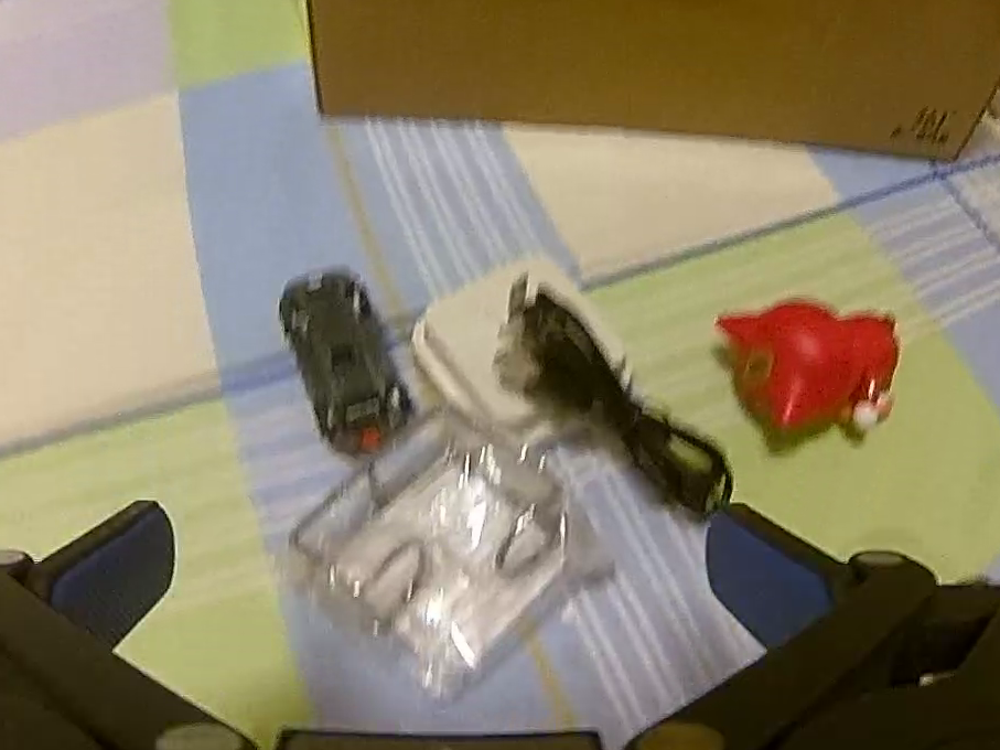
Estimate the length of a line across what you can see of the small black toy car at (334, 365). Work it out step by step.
Actual size ≈ 3.1 cm
Edges: (302, 379), (385, 344)
Size in the image = √((385 - 302)² + (379 - 344)²) = 90 px
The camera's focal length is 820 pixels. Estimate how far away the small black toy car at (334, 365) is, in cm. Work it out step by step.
Distance = focal length · actual size / size in the image = 820 · 3.1 / 90 = 28.2 cm
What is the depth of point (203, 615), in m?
0.239
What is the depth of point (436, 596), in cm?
24.3
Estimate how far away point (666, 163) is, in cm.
36.2
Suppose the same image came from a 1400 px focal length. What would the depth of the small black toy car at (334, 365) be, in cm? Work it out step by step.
Distance = focal length · actual size / size in the image = 1400 · 3.1 / 90 = 48.2 cm
